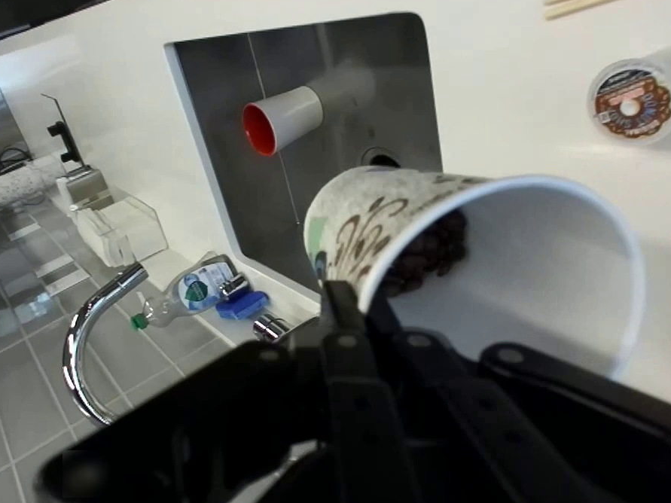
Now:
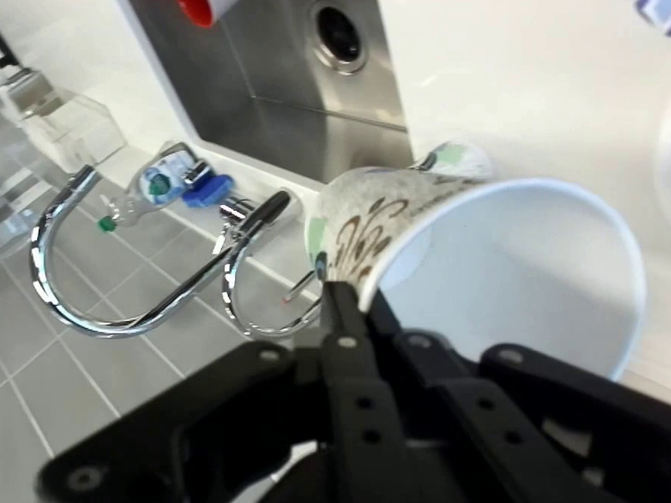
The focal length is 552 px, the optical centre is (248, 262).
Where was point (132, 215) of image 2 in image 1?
[165, 317]
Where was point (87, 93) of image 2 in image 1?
[140, 196]
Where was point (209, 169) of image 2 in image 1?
[247, 283]
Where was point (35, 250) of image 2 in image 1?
[70, 337]
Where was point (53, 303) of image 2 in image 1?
[77, 390]
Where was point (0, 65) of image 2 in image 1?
[63, 159]
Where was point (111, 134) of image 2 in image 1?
[155, 236]
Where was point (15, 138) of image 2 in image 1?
[60, 226]
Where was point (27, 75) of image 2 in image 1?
[86, 172]
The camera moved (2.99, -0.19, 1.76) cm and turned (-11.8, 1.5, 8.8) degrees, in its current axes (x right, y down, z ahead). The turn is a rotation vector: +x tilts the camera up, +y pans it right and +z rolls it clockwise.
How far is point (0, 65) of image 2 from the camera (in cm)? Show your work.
Same point in image 1: (63, 159)
Lens distortion: small
With the camera's turn undone = (63, 159) rotated by (11.8, -1.5, -8.8) degrees = (12, 67)
Parallax in x = 12 - 0 = 12 px
Pixels from centre = 12 - 248 = -236 px
Depth = (focal length * move right - pixels from centre * move ahead) / parallax = (552 * 2.99 - (-236) * 1.76) / 12 = (1650.48 - (-415.36)) / 12 = 2065.84 / 12 = 172.2 cm
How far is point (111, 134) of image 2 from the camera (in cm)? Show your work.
Same point in image 1: (155, 236)
Lens distortion: small
With the camera's turn undone = (155, 236) rotated by (11.8, -1.5, -8.8) degrees = (125, 136)
Parallax in x = 125 - 111 = 14 px
Pixels from centre = 125 - 248 = -123 px
Depth = (focal length * move right - pixels from centre * move ahead) / parallax = (552 * 2.99 - (-123) * 1.76) / 14 = (1650.48 - (-216.48)) / 14 = 1866.96 / 14 = 133.4 cm
